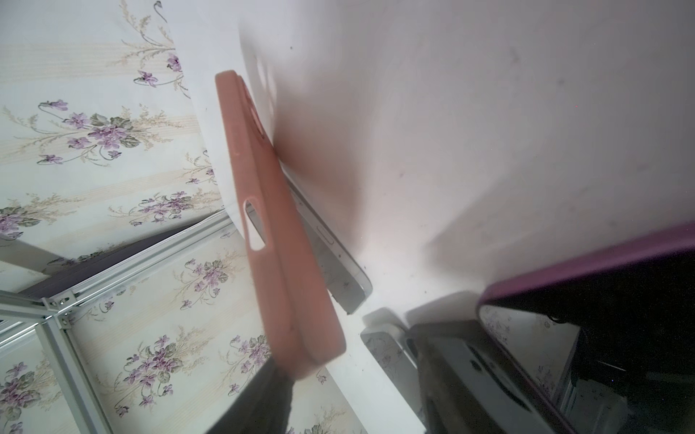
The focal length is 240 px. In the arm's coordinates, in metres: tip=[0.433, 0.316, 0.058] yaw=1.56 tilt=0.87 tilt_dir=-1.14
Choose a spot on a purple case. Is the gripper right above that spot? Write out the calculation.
Purple case: pixel (583, 270)
Where the gripper would land: (426, 275)
Offset right in the picture ≈ 0.036 m
Offset up in the picture ≈ 0.051 m
Picture right, in the arm's axes = (cos(yaw), sin(yaw)) = (cos(1.56), sin(1.56)) = (0.011, 1.000)
Picture up, in the arm's axes = (-sin(yaw), cos(yaw)) = (-1.000, 0.011)
Move = offset right · picture right + offset up · picture up = 0.036 · (0.011, 1.000) + 0.051 · (-1.000, 0.011) = (-0.051, 0.037) m
Target = tip + move = (0.433, 0.316) + (-0.051, 0.037) = (0.382, 0.353) m
Distance to move = √((-0.051)² + 0.037²) = 0.063 m
Lined up (within 0.02 m)? 0.063 ≥ 0.02, so no
